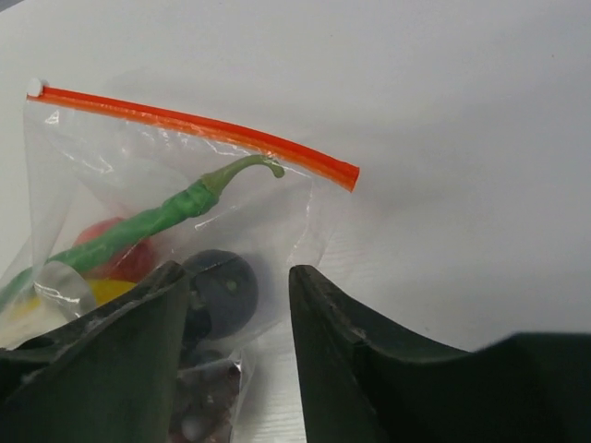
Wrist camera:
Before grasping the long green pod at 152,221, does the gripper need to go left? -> yes
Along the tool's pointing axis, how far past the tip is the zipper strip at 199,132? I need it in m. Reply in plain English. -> The remaining forward travel before the fingers are even with the zipper strip at 199,132 is 0.121 m.
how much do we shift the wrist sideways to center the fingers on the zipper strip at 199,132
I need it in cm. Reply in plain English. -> The lateral move that lines the hand up with the zipper strip at 199,132 is 2.7 cm to the left.
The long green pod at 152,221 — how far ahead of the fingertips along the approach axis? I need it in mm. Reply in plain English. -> The forward offset of the long green pod at 152,221 from the gripper's fingertips along the gripper's axis is 84 mm.
